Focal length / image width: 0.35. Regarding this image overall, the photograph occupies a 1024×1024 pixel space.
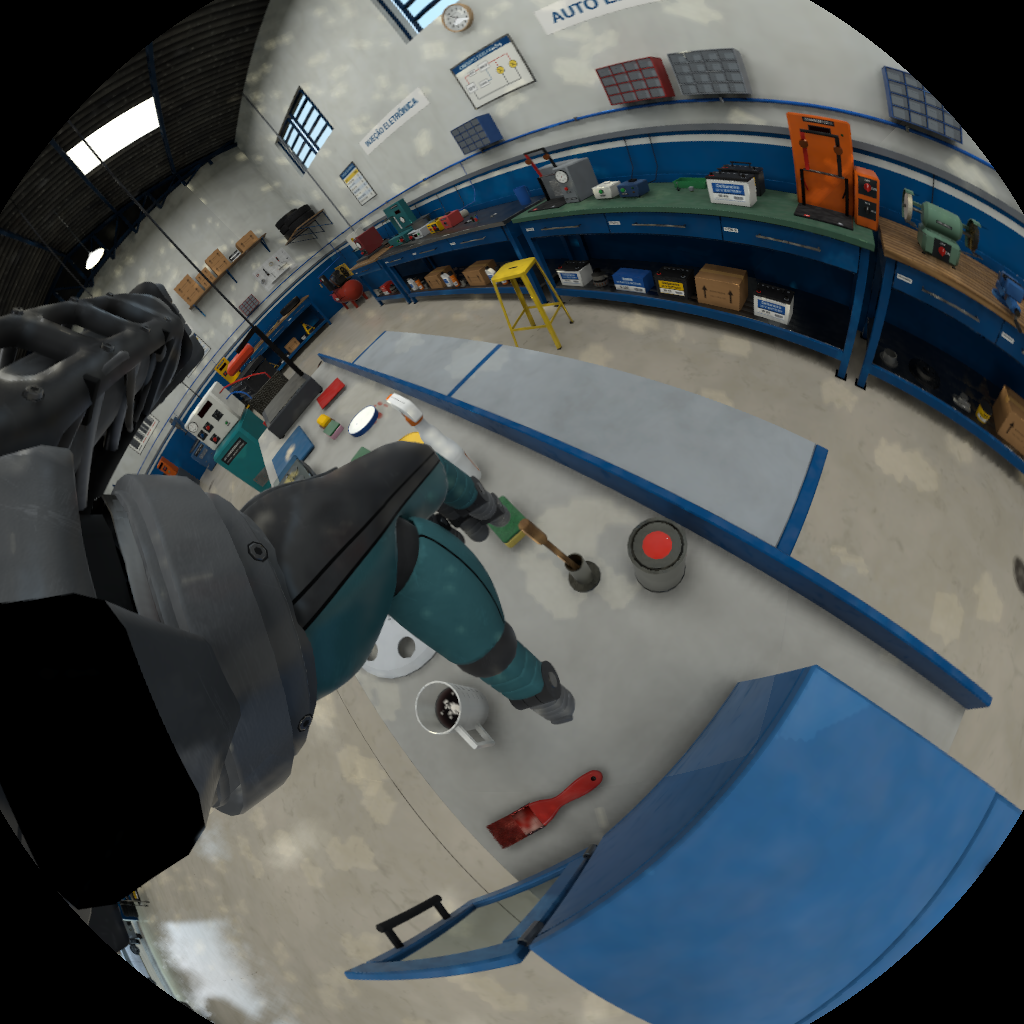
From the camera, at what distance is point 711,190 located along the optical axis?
1109 mm

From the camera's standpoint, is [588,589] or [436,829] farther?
[436,829]

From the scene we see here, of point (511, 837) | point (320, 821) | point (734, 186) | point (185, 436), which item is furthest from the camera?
point (185, 436)

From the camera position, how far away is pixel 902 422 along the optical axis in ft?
3.520

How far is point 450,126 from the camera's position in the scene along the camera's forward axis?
6.242 ft

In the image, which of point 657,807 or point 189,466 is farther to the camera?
point 189,466

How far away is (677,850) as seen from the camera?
14.6cm

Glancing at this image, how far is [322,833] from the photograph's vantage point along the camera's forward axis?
52.03 inches

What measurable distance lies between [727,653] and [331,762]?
219.2cm

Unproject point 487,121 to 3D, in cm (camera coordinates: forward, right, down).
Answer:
(168.4, -20.5, -326.6)

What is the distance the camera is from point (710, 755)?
0.875 ft

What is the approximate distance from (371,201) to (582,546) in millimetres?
5876

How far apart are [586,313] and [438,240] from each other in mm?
1728

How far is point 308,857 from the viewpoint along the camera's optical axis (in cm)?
124.3

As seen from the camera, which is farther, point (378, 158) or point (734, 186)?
point (378, 158)

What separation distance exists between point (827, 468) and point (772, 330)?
923 millimetres

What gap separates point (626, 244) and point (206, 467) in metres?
8.240

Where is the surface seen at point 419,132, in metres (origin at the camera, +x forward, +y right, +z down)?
(2.077, -0.951, -3.903)

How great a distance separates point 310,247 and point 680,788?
9443mm

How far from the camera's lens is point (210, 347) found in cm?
515.7

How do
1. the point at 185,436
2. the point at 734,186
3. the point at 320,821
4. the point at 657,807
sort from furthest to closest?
1. the point at 185,436
2. the point at 320,821
3. the point at 734,186
4. the point at 657,807

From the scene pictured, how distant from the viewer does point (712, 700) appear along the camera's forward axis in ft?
1.395

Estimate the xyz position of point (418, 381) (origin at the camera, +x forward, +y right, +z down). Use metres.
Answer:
(1.206, -0.339, -0.473)
